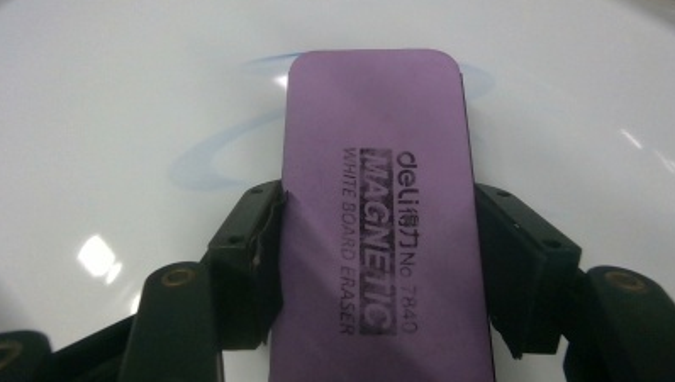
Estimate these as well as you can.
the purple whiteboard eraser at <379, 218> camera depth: 85 mm
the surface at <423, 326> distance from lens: 78 mm
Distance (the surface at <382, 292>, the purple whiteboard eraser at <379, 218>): 17 mm
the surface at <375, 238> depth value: 84 mm
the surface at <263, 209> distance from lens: 80 mm
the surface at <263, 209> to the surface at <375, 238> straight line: 26 mm
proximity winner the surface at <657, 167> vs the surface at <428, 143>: The surface at <428, 143>
